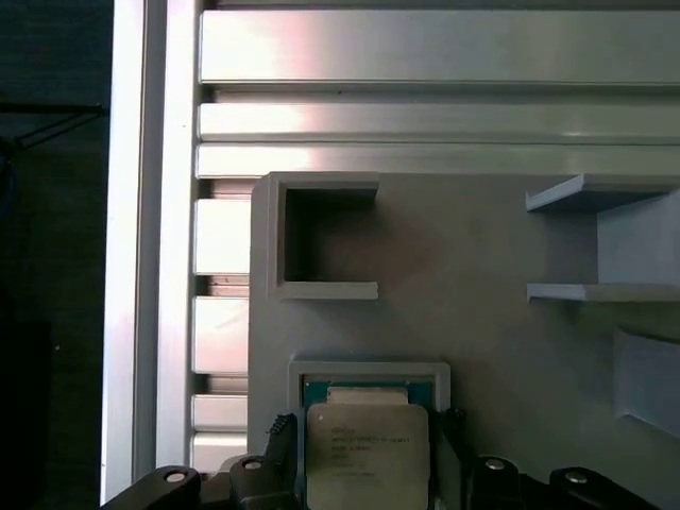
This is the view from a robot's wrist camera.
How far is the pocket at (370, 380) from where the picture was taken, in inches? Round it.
In this image, the depth of the pocket at (370, 380) is roughly 6 in.
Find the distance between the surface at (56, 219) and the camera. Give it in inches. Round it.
The surface at (56, 219) lies at roughly 41 in from the camera.
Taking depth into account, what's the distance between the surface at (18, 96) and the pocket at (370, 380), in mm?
The distance of the surface at (18, 96) from the pocket at (370, 380) is about 1305 mm.
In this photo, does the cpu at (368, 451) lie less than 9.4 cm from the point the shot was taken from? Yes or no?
no
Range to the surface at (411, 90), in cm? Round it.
Looking through the camera, the surface at (411, 90) is about 17 cm away.
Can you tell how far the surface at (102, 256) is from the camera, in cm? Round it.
The surface at (102, 256) appears at a camera distance of 103 cm.
